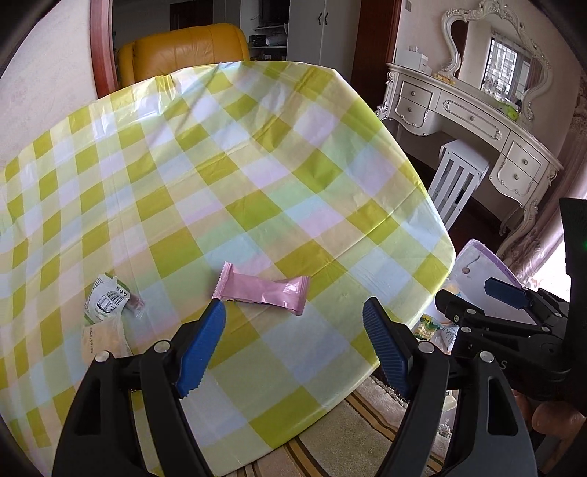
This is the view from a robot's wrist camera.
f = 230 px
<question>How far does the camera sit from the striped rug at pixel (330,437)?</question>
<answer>~0.125 metres</answer>
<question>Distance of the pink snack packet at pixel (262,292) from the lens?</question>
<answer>~0.190 metres</answer>
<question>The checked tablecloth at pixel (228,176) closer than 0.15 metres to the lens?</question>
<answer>no</answer>
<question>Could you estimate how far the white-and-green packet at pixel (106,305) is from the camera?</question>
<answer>~0.156 metres</answer>
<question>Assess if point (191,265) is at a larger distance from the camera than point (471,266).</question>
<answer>no</answer>
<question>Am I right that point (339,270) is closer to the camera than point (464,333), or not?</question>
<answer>no</answer>
